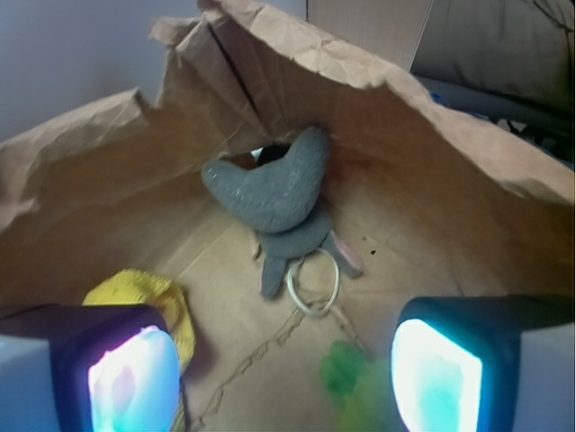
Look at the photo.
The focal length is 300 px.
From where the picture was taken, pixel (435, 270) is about 158 mm away.
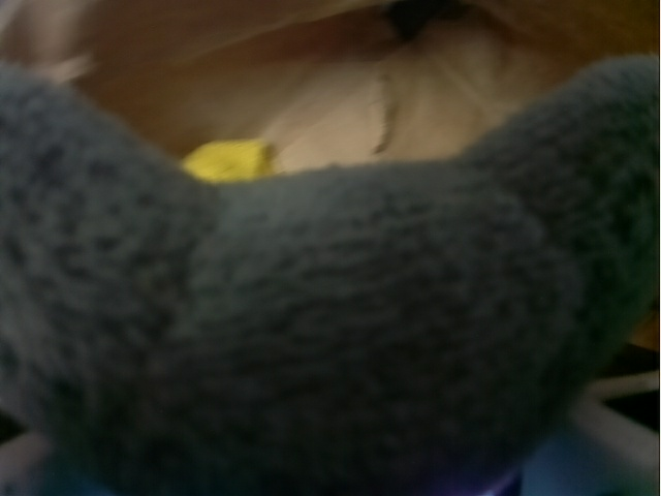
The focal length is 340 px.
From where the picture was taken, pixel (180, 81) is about 114 mm away.
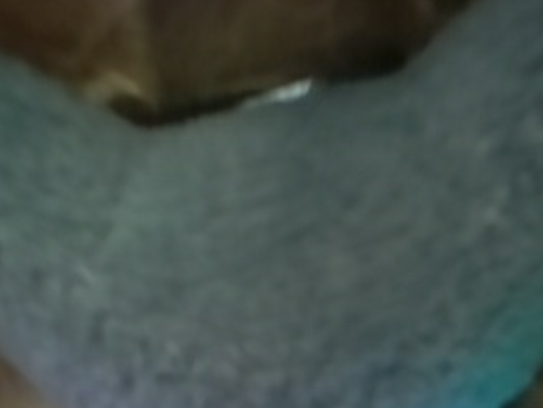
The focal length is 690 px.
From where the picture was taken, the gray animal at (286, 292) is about 49 mm away.
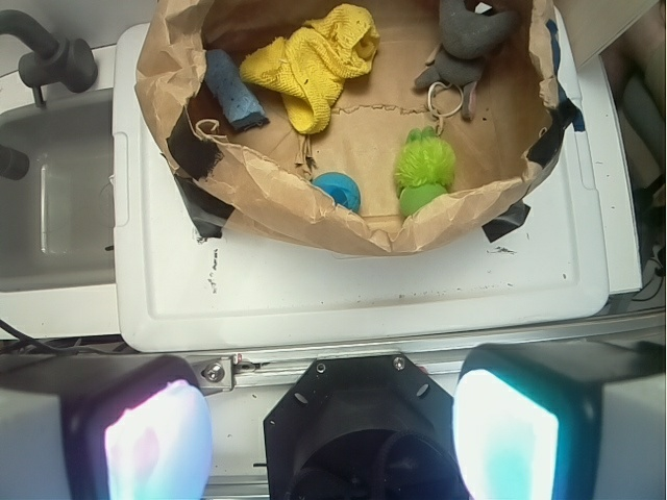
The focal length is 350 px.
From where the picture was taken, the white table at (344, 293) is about 276 mm away.
